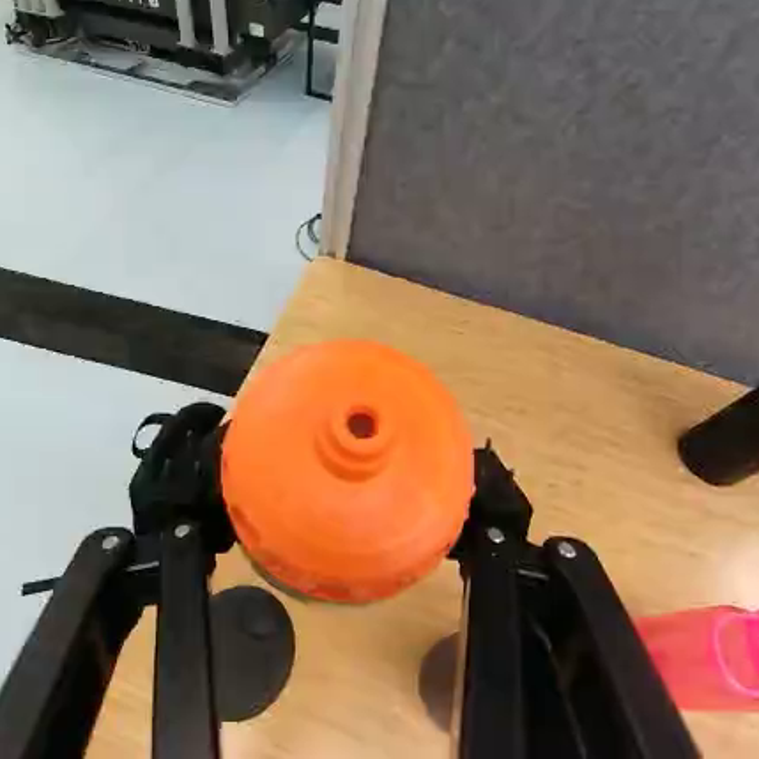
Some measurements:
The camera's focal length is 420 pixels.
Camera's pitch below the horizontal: 54 deg
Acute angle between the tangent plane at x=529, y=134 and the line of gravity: 1 deg
